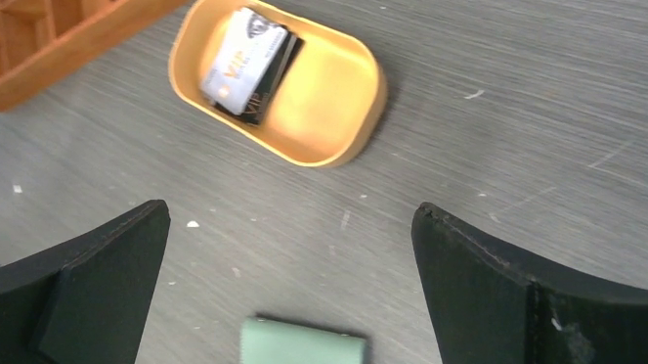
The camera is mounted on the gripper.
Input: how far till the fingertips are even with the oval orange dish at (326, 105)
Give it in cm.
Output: about 17.6 centimeters
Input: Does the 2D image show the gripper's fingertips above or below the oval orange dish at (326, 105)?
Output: below
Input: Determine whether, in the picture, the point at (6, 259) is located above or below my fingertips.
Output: below
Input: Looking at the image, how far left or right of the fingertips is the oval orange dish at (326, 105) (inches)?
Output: right: 1.2 inches
